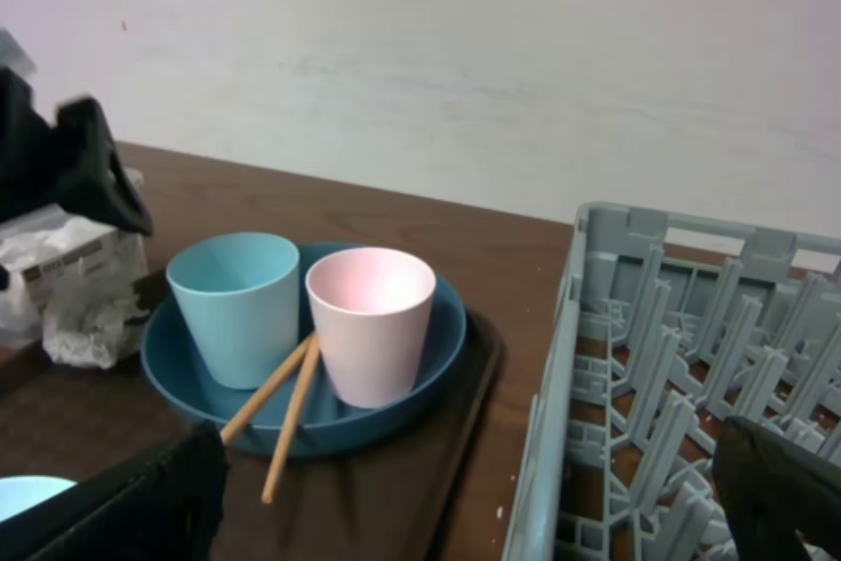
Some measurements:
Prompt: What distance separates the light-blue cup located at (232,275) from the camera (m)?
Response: Around 0.332 meters.

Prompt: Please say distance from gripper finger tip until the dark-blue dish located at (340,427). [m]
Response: Around 0.187 meters.

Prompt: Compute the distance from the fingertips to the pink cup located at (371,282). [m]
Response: Around 0.241 meters.

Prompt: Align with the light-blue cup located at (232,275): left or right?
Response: Left.

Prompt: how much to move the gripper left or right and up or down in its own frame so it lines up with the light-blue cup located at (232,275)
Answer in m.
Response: Left 0.150 meters / down 0.065 meters.

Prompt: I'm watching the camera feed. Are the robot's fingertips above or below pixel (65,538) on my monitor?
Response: Above.

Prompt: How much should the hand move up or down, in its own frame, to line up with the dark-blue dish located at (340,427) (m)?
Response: Down 0.111 meters.

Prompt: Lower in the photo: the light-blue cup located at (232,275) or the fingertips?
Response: The fingertips.

